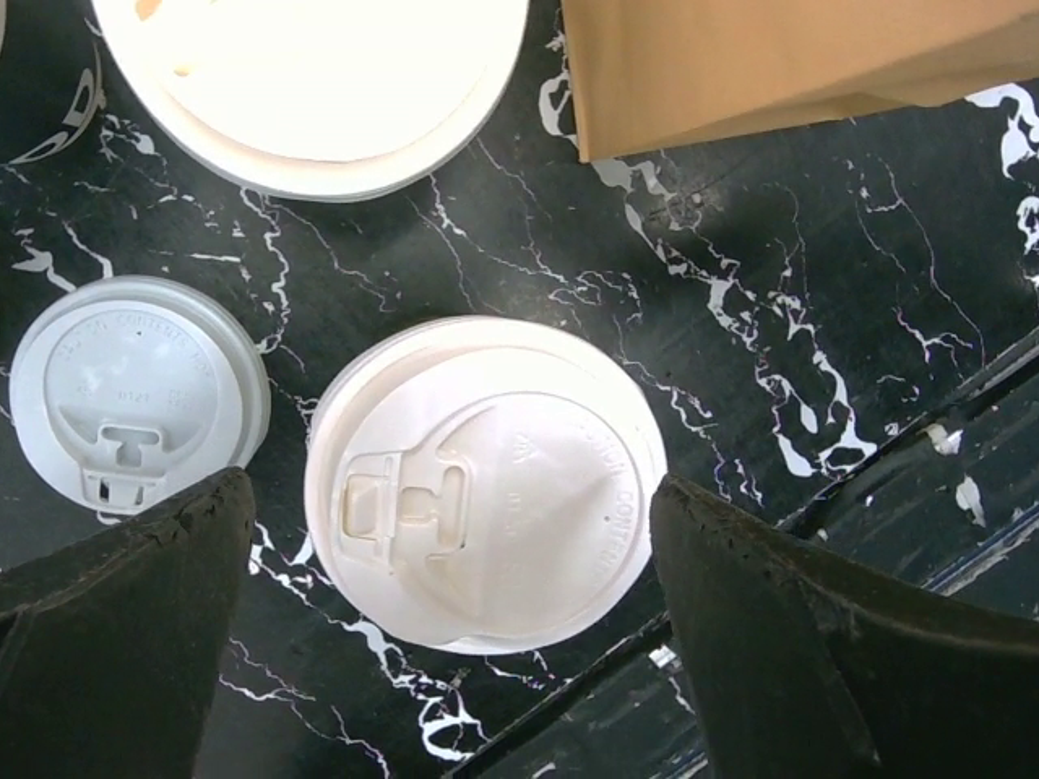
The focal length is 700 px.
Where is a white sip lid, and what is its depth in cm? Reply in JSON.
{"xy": [137, 372], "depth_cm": 24.6}
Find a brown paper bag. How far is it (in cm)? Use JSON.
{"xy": [695, 72], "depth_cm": 16.7}
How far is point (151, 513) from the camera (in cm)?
11.3
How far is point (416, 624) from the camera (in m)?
0.167
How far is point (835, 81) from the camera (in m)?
0.122
